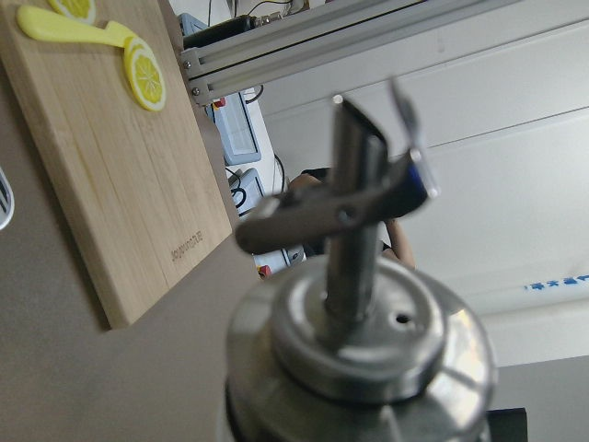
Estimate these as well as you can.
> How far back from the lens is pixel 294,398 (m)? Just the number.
0.149
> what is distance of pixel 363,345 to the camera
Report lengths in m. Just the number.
0.150
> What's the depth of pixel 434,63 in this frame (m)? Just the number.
2.247
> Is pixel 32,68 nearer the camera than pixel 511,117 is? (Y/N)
Y
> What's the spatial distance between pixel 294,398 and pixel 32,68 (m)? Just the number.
0.272
